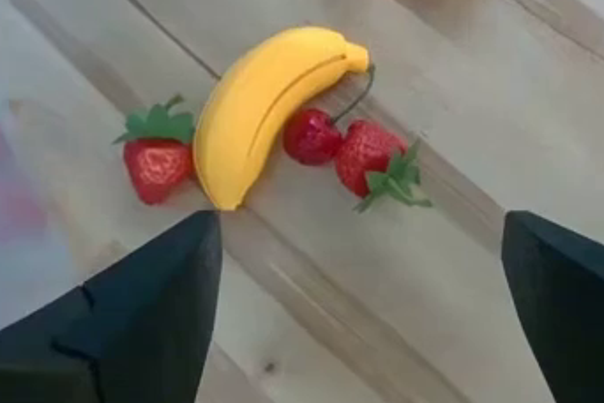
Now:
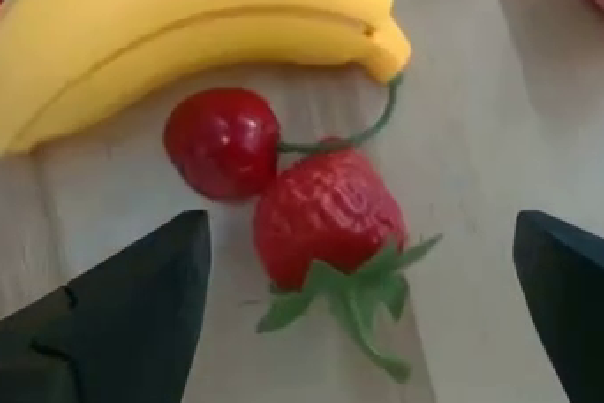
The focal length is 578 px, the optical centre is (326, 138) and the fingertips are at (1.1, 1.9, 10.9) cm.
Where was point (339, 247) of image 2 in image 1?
[375, 164]
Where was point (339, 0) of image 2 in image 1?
[325, 53]
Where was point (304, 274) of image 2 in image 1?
[366, 184]
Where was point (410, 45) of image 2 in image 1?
[365, 48]
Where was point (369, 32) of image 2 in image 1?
[344, 56]
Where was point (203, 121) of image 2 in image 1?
[296, 135]
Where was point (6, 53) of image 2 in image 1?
[215, 165]
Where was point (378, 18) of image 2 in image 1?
[344, 48]
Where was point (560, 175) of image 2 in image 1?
[472, 56]
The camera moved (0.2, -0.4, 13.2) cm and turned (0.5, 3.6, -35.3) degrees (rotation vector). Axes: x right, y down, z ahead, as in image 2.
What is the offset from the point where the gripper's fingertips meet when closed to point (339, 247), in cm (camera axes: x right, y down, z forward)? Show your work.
Match in image 1: (375, 164)
Lens distortion: small
Corrected for the turn = (375, 164) rotated by (-0.5, -3.6, 35.3) degrees = (315, 181)
Disparity in y = 181 - 247 = -66 px
Pixels from centre = 181 - 138 = 43 px
Depth = (focal length × move down - pixels from centre × move ahead) / disparity = (578 × (-0.4) - 43 × 13.2) / (-66) = (-231.2 - 567.6) / (-66) = -798.8 / (-66) = 12.1 cm
Right of the camera = (x - centre x) × depth / focal length = (339 - 326) × 12.1 / 578 = 0.3 cm
Down from the camera = (y - centre y) × depth / focal length = (247 - 138) × 12.1 / 578 = 2.3 cm
Offset = (right, down, depth) - fingertips = (0.3, 2.3, 12.1) - (1.1, 1.9, 10.9) = (-0.8, 0.4, 1.2) cm
Between the fingers? maybe
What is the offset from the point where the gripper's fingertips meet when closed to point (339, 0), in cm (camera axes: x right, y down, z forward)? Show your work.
Match in image 1: (325, 53)
Lens distortion: small
Corrected for the turn = (325, 53) rotated by (-0.5, -3.6, 35.3) degrees = (339, 62)
Disparity in y = 62 - 0 = 62 px
Pixels from centre = 62 - 138 = -76 px
Depth = (focal length × move down - pixels from centre × move ahead) / disparity = (578 × (-0.4) - (-76) × 13.2) / 62 = (-231.2 - (-1003.2)) / 62 = 772 / 62 = 12.5 cm
Right of the camera = (x - centre x) × depth / focal length = (339 - 326) × 12.5 / 578 = 0.3 cm
Down from the camera = (y - centre y) × depth / focal length = (0 - 138) × 12.5 / 578 = -3.0 cm
Offset = (right, down, depth) - fingertips = (0.3, -3.0, 12.5) - (1.1, 1.9, 10.9) = (-0.8, -4.9, 1.6) cm
Between the fingers? no
